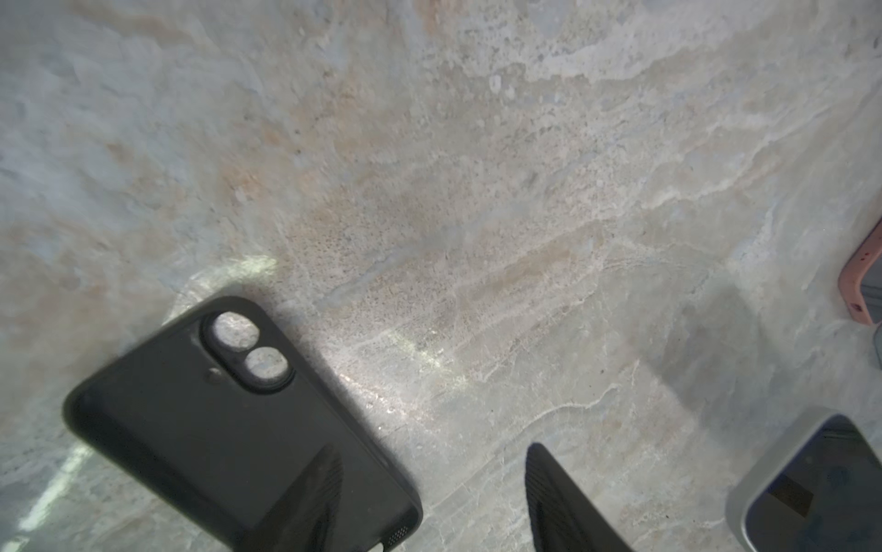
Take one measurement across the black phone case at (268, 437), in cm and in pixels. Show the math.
Actual span ≈ 8.0 cm
Endpoints: (183, 514), (327, 386)
Apparent span = √((327 - 183)² + (514 - 386)²) = 193 px
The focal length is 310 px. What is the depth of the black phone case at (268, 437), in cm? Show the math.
Distance = focal length × actual span / apparent span = 310 × 8.0 / 193 = 12.8 cm
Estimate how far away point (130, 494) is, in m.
0.128
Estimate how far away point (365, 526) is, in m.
0.164
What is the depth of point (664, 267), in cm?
18.2
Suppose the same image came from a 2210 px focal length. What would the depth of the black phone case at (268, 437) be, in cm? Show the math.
Distance = focal length × actual span / apparent span = 2210 × 8.0 / 193 = 91.6 cm
